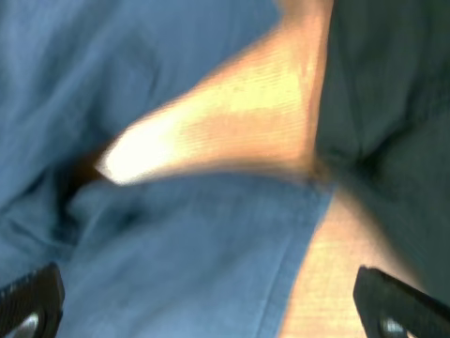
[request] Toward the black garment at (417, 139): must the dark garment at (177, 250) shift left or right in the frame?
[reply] right
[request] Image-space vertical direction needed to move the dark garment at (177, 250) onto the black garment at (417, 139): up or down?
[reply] up
